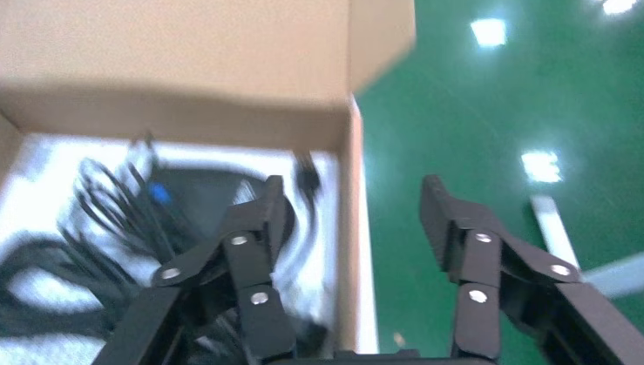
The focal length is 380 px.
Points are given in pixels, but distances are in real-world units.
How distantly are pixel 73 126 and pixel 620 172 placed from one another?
122.7 centimetres

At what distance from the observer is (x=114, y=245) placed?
24.1cm

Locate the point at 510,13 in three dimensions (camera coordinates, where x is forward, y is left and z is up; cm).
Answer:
(120.7, -61.4, 55.2)

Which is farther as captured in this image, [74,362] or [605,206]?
[605,206]

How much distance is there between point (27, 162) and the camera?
0.26m

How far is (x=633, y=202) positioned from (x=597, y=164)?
0.13 metres

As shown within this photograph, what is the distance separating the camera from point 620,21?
1224 millimetres

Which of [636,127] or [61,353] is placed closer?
[61,353]

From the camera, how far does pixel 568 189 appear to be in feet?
3.19

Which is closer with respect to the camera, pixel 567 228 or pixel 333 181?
pixel 333 181

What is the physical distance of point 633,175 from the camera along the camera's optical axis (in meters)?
0.99

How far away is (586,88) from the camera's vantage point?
1106 mm

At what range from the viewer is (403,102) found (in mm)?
1056

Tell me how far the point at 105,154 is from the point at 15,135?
6.0 cm

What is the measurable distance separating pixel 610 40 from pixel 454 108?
2.063 feet

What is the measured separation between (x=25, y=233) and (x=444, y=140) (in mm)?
939

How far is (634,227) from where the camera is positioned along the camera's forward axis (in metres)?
0.94

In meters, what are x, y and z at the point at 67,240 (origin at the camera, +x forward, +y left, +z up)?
(0.240, 0.158, -0.036)

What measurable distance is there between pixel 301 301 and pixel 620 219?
1.05m

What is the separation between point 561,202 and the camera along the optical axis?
37.62 inches

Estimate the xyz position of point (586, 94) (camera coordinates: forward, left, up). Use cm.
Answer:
(109.7, -79.0, 26.3)
